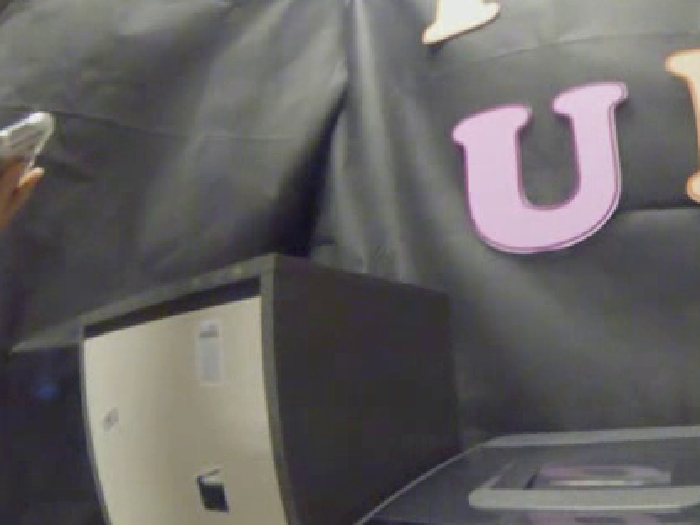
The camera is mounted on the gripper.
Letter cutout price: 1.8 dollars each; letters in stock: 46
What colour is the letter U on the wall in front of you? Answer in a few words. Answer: Light purple or pink
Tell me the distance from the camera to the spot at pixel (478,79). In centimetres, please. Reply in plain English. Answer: In this image, the depth of the spot at pixel (478,79) is roughly 92.3 centimetres.
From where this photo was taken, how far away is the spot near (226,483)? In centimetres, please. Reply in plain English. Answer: From the lens, the spot near (226,483) is about 39.1 centimetres away.
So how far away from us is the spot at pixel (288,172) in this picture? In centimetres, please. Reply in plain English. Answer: Seen from the camera, the spot at pixel (288,172) lies at a depth of 96.6 centimetres.
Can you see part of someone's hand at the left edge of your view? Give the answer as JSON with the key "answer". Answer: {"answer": "yes"}
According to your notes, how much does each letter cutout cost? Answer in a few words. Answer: 1.8 dollars each
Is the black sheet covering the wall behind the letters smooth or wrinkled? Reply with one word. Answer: Wrinkled
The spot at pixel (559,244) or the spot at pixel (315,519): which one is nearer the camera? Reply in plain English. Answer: In the depth comparison of the spot at pixel (559,244) and the spot at pixel (315,519), the closer one is the spot at pixel (315,519).
